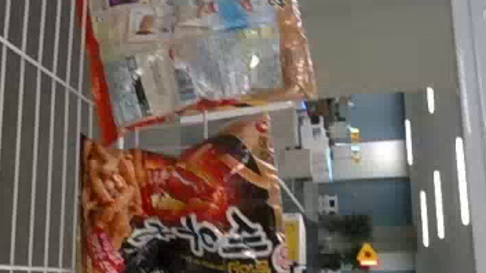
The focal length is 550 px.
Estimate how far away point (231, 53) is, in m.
0.506
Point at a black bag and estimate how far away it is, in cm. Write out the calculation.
Position in the image: (183, 214)
Opposite edges: (80, 223), (282, 207)
Size in pixels = sqrt((282 - 80)^2 + (223 - 207)^2) = 203 px
Real size: about 17.7 cm
Depth = focal length * real size / size in pixels = 550 * 17.7 / 203 = 48.0 cm
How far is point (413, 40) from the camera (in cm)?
174.3
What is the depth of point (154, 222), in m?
0.476
